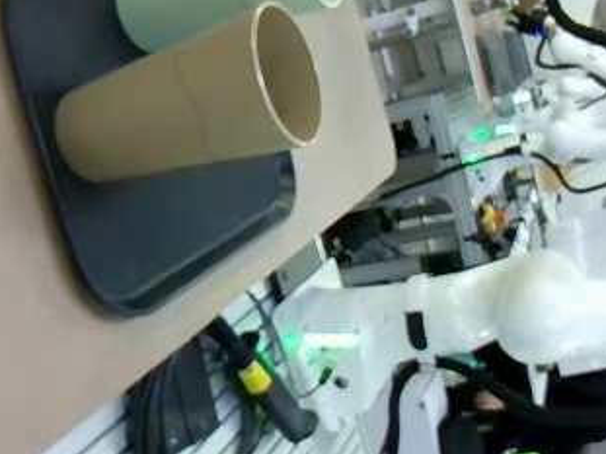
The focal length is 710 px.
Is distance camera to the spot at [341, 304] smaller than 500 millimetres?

no

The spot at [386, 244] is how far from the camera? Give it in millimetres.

Relative to the camera, the spot at [386, 244] sits at a depth of 2867 millimetres.

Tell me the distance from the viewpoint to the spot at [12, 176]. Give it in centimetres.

In this image, the depth of the spot at [12, 176] is roughly 40.2 centimetres.

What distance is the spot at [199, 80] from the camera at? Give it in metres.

Seen from the camera, the spot at [199, 80] lies at a depth of 0.380 metres.

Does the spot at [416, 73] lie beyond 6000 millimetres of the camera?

no

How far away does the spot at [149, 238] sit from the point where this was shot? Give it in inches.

Looking through the camera, the spot at [149, 238] is about 20.0 inches away.

